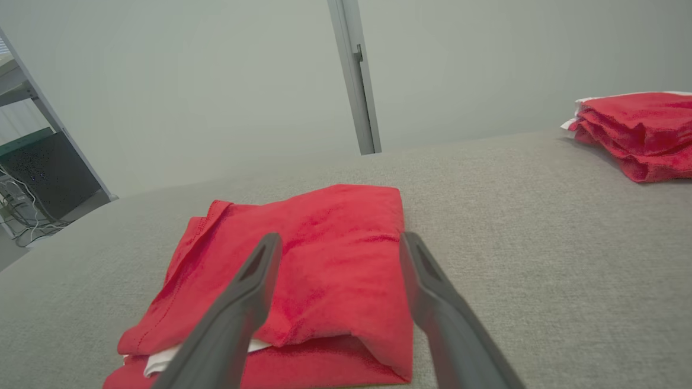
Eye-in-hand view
Input: depth of point <664, 212>
Output: Along the camera's viewing axis, point <664, 212> is 0.218 m out.
Input: Estimate the distance between the camera and the garment at <306, 267>.
Output: The camera is separated from the garment at <306, 267> by 0.190 m.
Input: how far apart point <367, 355> and point <129, 133>
Output: The 3D distance between point <367, 355> and point <129, 133> comes to 1.076 m.
